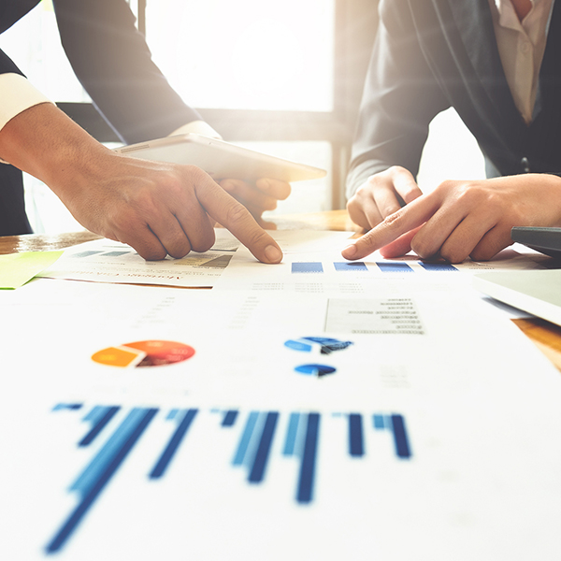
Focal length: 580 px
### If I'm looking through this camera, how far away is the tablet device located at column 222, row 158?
about 59.8 centimetres

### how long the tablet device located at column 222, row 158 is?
about 22.0 centimetres

